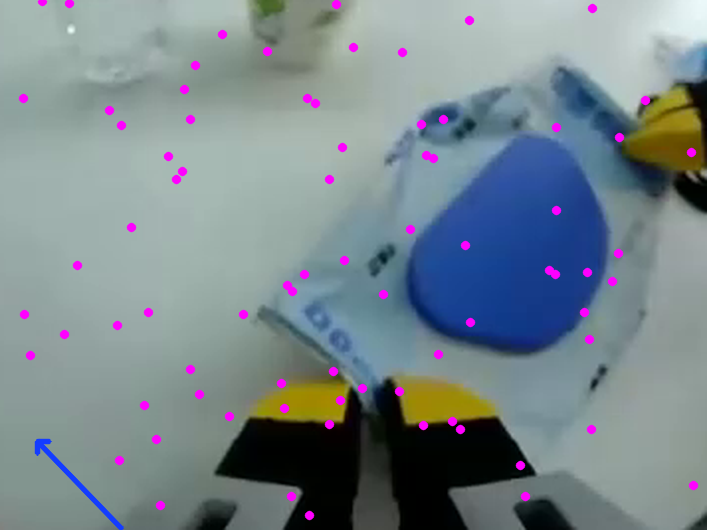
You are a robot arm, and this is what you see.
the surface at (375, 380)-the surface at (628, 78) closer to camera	The surface at (375, 380).
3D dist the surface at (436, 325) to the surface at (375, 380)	3.0 centimeters.
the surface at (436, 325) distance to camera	14.1 centimeters.
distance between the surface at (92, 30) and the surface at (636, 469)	33.3 centimeters.
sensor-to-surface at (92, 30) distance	14.7 centimeters.
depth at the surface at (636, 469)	15.2 centimeters.
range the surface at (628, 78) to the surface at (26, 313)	41.6 centimeters.
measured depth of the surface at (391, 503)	13.8 centimeters.
